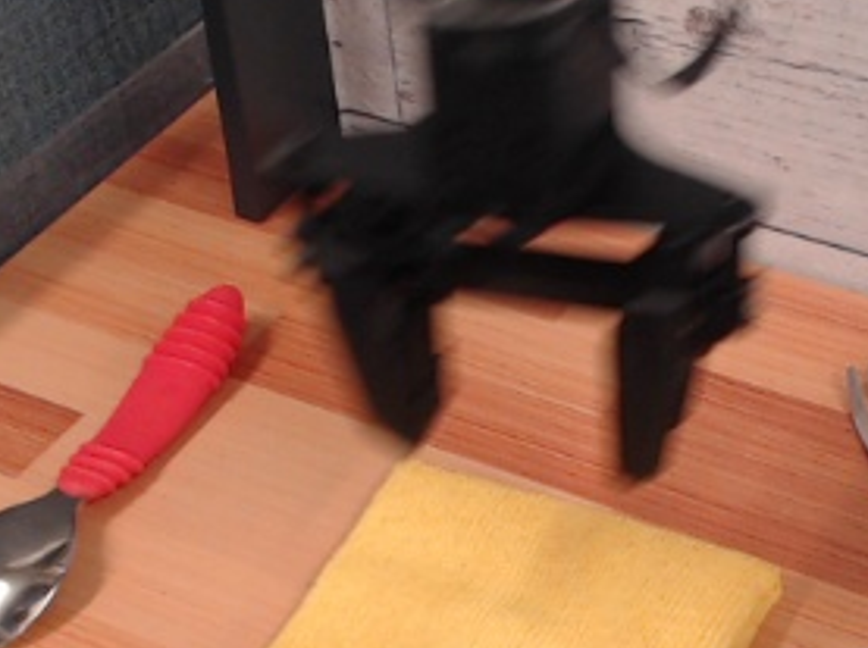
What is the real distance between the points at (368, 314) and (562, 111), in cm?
6.8
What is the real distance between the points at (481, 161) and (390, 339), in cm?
5.1
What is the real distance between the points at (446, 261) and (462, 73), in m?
0.049
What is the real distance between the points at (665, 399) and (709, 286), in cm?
2.6
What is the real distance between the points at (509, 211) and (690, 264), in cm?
3.8
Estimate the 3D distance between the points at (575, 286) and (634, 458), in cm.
4.1
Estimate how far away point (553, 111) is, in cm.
36.8
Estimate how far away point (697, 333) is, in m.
0.399
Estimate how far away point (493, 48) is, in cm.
36.2
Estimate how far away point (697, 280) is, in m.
0.389
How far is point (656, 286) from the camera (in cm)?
38.6
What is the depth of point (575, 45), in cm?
36.7
